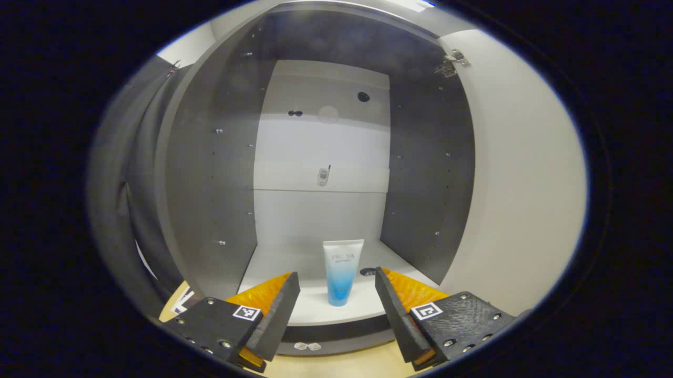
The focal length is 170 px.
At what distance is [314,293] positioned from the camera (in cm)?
24.2

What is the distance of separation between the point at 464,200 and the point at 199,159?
367 mm

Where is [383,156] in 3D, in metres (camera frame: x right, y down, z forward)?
(0.141, -0.116, 0.461)

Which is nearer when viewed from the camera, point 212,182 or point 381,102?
point 212,182

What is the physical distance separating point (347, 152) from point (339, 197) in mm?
140

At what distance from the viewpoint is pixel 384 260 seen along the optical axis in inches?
14.75

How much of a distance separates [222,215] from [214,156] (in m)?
0.10

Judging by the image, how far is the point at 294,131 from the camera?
1.314ft

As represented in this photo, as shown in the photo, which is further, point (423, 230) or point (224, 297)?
point (423, 230)

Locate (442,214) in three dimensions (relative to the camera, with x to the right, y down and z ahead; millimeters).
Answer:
(198, 48, 261)

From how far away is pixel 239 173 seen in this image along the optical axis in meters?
0.28

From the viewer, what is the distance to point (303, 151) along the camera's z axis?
0.41 m

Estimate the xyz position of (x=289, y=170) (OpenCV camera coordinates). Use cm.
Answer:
(-11.3, -6.1, 41.1)

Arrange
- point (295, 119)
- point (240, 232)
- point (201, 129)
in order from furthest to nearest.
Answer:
point (295, 119) > point (240, 232) > point (201, 129)

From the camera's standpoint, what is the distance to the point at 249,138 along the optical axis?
319 mm

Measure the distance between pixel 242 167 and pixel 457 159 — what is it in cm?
40.0

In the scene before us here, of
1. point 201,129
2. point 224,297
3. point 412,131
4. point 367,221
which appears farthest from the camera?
point 367,221

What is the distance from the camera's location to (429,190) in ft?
0.99

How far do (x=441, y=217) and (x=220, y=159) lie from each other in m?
0.38

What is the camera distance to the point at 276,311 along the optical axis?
77 millimetres

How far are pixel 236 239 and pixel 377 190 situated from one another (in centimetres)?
38.2

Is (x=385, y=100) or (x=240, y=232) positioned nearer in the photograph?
(x=240, y=232)

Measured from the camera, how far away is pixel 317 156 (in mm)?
422
